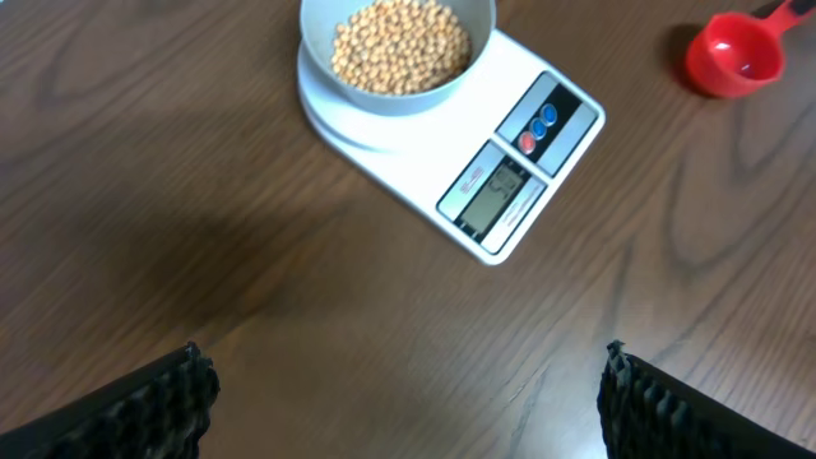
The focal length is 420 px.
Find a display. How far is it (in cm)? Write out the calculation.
Pixel: (497, 191)
Opposite edges: (470, 226), (513, 171)
Span in pixels = sqrt((513 - 470)^2 + (226 - 171)^2) = 70 px
Actual span ≈ 5.2 cm
Depth = focal length * actual span / span in pixels = 420 * 5.2 / 70 = 31.2 cm
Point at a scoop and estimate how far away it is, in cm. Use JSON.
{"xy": [735, 58], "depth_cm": 33.6}
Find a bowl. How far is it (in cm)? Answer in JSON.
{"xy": [406, 106], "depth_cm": 26.0}
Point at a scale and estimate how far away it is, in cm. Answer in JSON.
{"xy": [474, 158], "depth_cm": 30.0}
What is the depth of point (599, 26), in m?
0.354
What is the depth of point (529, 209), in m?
0.298
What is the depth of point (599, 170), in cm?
32.2
